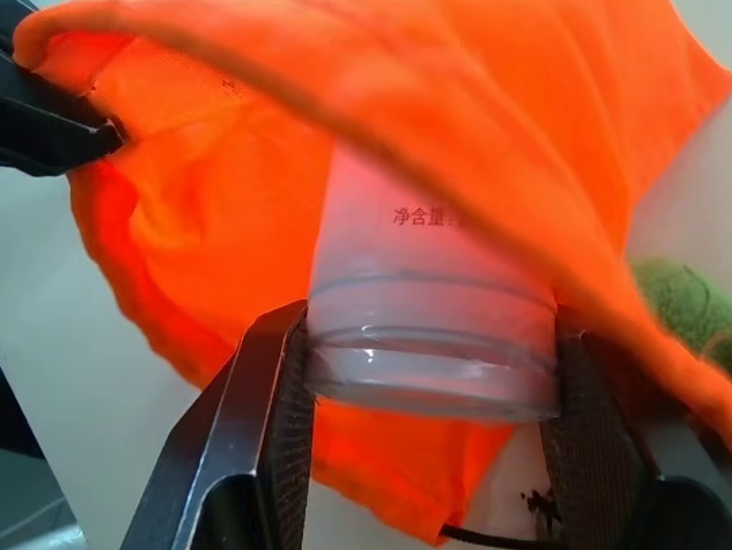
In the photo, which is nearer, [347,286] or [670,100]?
[347,286]

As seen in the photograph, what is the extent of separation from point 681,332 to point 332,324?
105 mm

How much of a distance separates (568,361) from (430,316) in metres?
0.022

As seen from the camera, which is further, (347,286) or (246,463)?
(347,286)

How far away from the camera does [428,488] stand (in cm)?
14.1

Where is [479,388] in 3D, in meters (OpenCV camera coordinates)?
(0.016, 0.016, 0.073)

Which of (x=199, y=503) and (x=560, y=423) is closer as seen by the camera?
(x=199, y=503)

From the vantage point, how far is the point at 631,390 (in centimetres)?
6.7

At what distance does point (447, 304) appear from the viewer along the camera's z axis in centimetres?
7.8

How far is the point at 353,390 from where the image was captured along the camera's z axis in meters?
0.079

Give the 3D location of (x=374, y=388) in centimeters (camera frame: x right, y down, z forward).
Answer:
(0.1, 1.6, 7.6)

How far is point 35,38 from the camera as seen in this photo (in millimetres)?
87

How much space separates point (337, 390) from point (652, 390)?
0.142 feet

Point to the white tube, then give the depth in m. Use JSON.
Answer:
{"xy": [428, 306], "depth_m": 0.078}

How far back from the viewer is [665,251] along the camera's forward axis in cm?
16.3

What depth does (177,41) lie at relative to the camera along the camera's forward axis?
7.0 centimetres

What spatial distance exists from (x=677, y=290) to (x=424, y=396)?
0.105 meters

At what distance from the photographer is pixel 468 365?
74 millimetres
